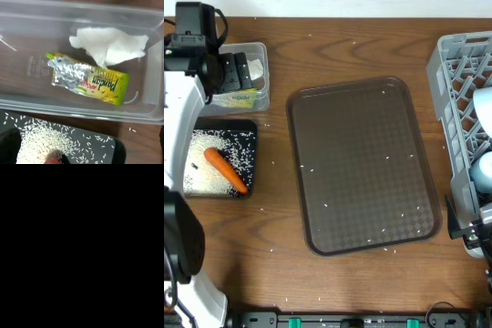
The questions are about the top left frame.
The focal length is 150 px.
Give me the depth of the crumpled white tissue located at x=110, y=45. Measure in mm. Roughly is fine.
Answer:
214 millimetres
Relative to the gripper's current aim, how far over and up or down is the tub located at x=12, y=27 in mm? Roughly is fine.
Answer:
left: 137 millimetres and up: 45 millimetres
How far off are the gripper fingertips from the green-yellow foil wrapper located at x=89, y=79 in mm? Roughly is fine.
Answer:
156 millimetres
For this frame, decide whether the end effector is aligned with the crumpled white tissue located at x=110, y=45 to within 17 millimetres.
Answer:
no
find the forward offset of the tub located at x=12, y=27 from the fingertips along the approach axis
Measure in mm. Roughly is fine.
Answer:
202 millimetres
